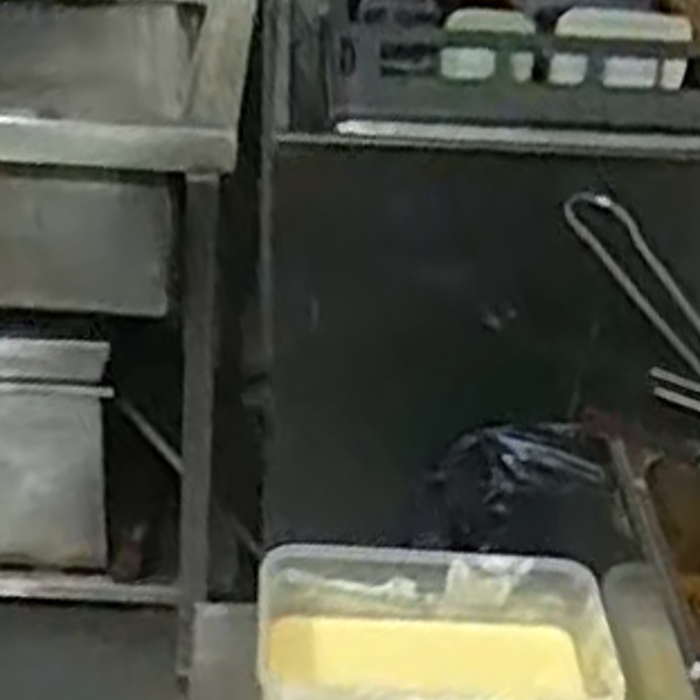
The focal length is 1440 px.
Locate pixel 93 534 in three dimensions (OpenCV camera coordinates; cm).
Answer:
(-35.2, 25.3, 195.8)

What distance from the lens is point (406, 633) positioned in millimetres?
1107

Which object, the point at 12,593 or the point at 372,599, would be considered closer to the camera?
the point at 372,599

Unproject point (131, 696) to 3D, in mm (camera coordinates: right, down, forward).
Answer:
(-315, 501, 2053)

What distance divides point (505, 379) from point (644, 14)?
0.583 m

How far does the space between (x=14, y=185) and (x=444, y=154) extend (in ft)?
1.769

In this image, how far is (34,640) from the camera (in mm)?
2056

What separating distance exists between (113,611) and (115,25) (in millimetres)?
1013

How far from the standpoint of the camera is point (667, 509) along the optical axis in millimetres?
1054

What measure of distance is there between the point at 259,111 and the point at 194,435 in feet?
1.499

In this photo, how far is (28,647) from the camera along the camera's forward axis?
6.743 ft

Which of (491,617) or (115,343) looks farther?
(115,343)

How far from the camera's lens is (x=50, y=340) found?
1.973m

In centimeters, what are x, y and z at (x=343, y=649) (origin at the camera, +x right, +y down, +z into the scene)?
(-0.5, 23.3, 110.8)

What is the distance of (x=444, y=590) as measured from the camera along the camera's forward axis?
3.614 ft

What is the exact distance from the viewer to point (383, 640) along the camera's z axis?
1108 millimetres

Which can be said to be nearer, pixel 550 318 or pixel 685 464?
pixel 685 464

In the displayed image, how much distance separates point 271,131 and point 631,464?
921mm

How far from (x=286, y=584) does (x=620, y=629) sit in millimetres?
259

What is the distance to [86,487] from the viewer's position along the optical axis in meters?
1.909

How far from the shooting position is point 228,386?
2.054 m
